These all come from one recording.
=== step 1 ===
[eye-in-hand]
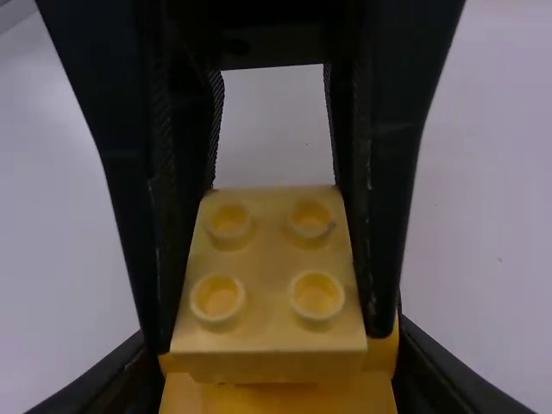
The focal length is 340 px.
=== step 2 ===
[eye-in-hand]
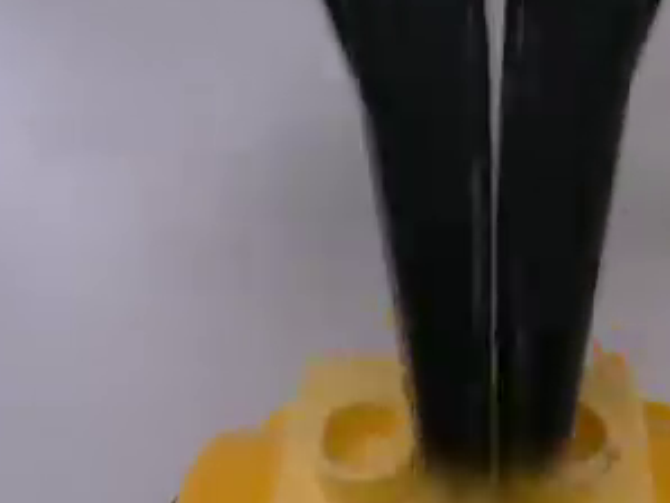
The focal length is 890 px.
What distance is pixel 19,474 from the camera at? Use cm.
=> 13.3 centimeters
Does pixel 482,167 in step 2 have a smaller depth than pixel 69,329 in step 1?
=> Yep
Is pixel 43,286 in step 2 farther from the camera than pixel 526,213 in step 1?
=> Yep
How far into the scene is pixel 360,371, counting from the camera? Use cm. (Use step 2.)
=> 8.3 centimeters
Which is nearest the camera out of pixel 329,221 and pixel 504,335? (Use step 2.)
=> Pixel 504,335
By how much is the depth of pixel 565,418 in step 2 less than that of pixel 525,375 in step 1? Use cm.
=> 2.8 centimeters
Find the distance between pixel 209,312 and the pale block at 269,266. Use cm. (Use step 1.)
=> 1.5 centimeters
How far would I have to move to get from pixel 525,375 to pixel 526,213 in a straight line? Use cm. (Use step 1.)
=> 6.7 centimeters
